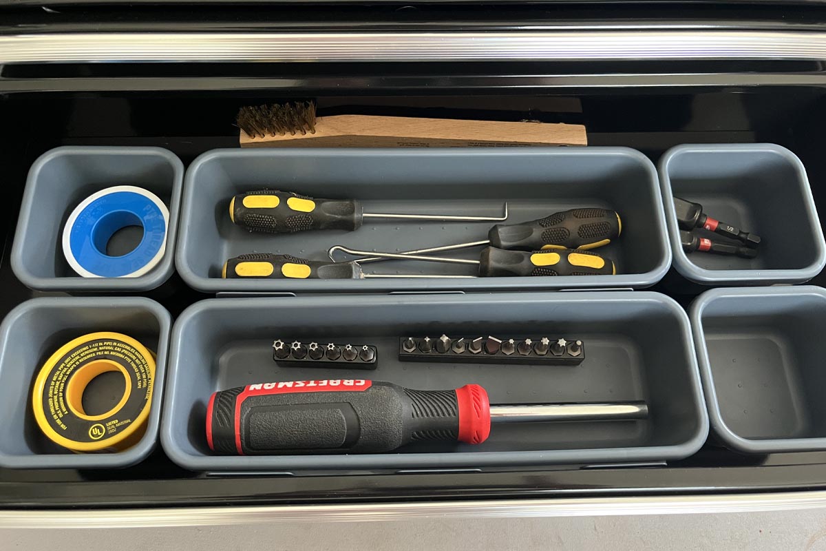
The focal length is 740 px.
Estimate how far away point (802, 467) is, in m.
0.297
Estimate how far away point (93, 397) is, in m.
0.341
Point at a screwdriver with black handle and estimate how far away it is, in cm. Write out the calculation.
Location: (372, 415)
Edge pixels: (206, 419), (646, 409)
Size in the image = sqrt((646 - 206)^2 + (419 - 409)^2) = 440 px
Real size ≈ 18.7 cm
Depth = focal length * real size / size in the image = 740 * 18.7 / 440 = 31.4 cm
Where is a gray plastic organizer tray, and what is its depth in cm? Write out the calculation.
Location: (607, 373)
Edge pixels: (169, 369), (698, 377)
Size in the image = sqrt((698 - 169)^2 + (377 - 369)^2) = 529 px
Real size ≈ 24.4 cm
Depth = focal length * real size / size in the image = 740 * 24.4 / 529 = 34.1 cm
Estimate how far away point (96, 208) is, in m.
0.355
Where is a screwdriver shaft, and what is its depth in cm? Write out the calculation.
Location: (570, 411)
Edge pixels: (491, 414), (648, 410)
Size in the image = sqrt((648 - 491)^2 + (414 - 410)^2) = 157 px
Real size ≈ 7.1 cm
Depth = focal length * real size / size in the image = 740 * 7.1 / 157 = 33.5 cm
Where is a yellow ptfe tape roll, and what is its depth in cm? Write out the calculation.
Location: (76, 380)
Edge pixels: (46, 436), (144, 347)
Size in the image = sqrt((144 - 46)^2 + (436 - 347)^2) = 132 px
Real size ≈ 5.8 cm
Depth = focal length * real size / size in the image = 740 * 5.8 / 132 = 32.5 cm
